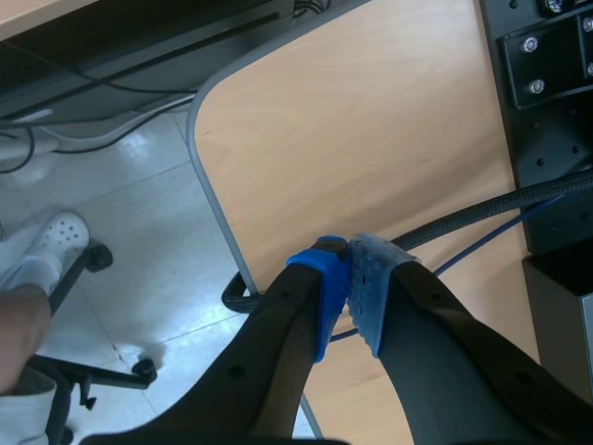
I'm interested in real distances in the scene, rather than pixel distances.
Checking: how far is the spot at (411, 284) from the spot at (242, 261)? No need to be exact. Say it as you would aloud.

twenty-six centimetres

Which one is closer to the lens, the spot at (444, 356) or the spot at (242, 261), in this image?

the spot at (444, 356)

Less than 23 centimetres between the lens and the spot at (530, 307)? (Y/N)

N

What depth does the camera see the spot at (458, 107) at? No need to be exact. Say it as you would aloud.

thirty-one centimetres

